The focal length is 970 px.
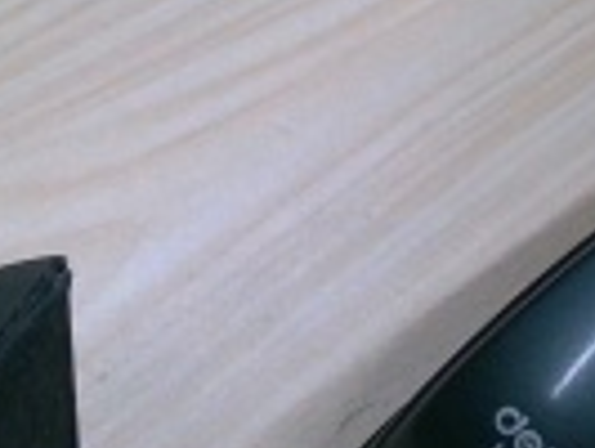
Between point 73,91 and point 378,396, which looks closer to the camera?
point 378,396

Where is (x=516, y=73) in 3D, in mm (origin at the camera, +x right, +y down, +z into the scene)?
(52, -35, 232)

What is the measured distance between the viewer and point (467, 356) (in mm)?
152

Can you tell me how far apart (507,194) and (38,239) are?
10.0cm

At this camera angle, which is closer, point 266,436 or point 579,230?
point 266,436

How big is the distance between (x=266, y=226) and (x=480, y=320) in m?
0.05

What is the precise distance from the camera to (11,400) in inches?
3.41

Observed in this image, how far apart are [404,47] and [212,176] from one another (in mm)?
59

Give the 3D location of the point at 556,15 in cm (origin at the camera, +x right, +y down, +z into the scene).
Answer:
(6.4, -5.0, 24.4)

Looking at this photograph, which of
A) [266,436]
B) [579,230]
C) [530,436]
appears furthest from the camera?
[579,230]

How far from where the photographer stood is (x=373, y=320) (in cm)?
19.4

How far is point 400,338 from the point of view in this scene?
7.55 inches

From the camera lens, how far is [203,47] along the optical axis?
22.8 centimetres

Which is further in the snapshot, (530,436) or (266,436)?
(266,436)

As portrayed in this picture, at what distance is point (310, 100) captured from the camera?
0.22 metres

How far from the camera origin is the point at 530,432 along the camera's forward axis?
0.461ft

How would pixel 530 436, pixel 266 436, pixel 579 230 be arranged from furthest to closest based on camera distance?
pixel 579 230 > pixel 266 436 > pixel 530 436

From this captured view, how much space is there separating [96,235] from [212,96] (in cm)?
4.3

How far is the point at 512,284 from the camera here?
7.91 inches

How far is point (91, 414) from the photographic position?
178 mm

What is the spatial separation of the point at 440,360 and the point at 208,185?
61mm

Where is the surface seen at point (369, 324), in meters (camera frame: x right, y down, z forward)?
(0.014, 0.020, 0.193)

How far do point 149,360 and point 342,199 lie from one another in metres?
0.05
